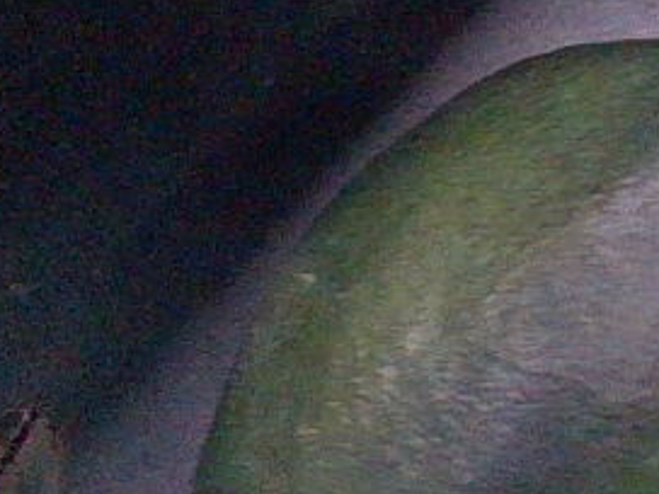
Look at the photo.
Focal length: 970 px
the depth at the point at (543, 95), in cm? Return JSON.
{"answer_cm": 9.5}
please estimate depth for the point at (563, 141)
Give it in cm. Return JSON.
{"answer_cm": 9.2}
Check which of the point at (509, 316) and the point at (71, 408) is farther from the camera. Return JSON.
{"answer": "point at (71, 408)"}
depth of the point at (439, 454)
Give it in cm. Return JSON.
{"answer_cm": 9.5}
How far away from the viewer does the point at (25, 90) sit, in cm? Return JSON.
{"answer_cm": 15.4}
